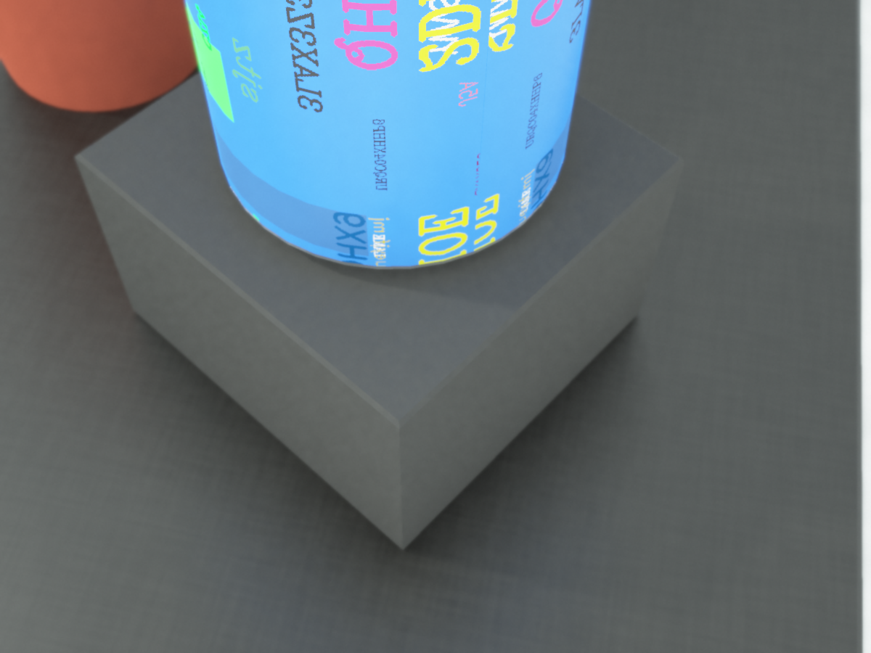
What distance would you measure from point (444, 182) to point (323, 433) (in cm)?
6.2

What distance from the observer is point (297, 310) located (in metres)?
0.193

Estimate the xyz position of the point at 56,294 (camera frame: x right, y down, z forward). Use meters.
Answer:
(-0.089, -0.008, 0.260)

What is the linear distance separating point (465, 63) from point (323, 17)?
0.070ft

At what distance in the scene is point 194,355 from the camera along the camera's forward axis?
0.244 metres

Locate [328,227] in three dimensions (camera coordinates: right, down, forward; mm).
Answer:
(-18, -17, 185)

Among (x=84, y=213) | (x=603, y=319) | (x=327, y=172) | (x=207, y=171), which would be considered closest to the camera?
(x=327, y=172)

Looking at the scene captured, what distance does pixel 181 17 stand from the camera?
0.282 meters

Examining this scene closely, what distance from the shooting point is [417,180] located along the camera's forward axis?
17.4 centimetres

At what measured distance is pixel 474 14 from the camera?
0.487ft

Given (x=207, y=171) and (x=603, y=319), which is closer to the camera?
(x=207, y=171)

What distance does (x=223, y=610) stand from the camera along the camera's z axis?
219 mm

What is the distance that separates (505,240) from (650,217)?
0.035 metres

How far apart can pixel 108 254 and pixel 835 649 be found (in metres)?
0.184

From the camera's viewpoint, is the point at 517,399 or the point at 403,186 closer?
the point at 403,186

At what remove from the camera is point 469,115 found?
0.540 feet

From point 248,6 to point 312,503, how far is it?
0.114m

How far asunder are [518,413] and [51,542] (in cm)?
10.0

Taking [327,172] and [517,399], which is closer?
[327,172]

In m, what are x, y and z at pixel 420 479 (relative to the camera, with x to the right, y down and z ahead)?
(-0.003, 0.029, 0.206)

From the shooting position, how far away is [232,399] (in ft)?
0.803

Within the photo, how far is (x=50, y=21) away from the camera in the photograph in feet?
0.860

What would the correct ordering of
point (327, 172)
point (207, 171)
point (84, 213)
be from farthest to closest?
1. point (84, 213)
2. point (207, 171)
3. point (327, 172)
